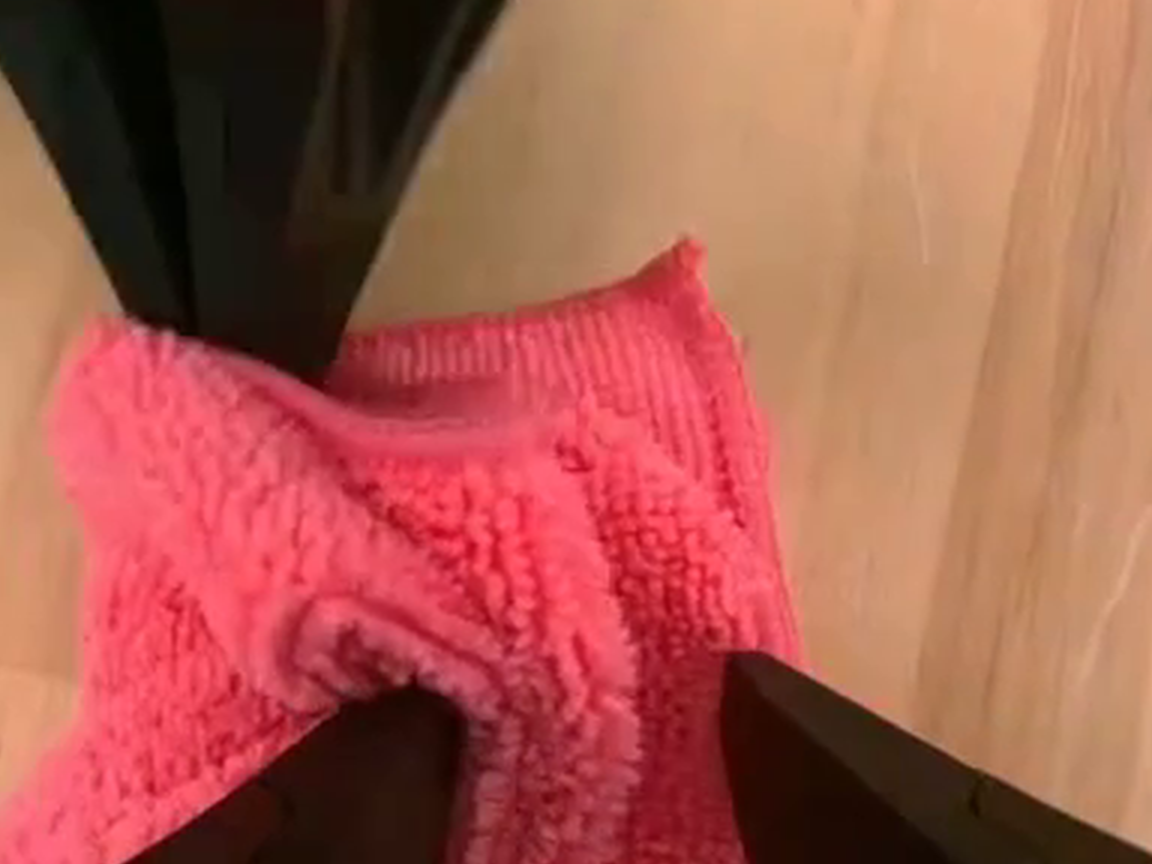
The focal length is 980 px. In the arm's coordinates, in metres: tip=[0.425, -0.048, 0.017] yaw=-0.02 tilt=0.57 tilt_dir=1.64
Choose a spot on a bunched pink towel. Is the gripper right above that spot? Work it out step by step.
Bunched pink towel: pixel (460, 619)
Where the gripper would land: (608, 686)
Error right in the picture ≈ -0.016 m
Error up in the picture ≈ 0.006 m
Picture right, in the arm's axes = (cos(yaw), sin(yaw)) = (cos(-0.02), sin(-0.02)) = (1.000, -0.020)
Picture up, in the arm's axes = (-sin(yaw), cos(yaw)) = (0.020, 1.000)
Move = error right · picture right + error up · picture up = -0.016 · (1.000, -0.020) + 0.006 · (0.020, 1.000) = (-0.016, 0.006) m
Goal = tip + move = (0.425, -0.048) + (-0.016, 0.006) = (0.409, -0.042) m
Length of the move = √((-0.016)² + 0.006²) = 0.017 m
Lined up (within 0.02 m)? 0.017 < 0.02, so yes
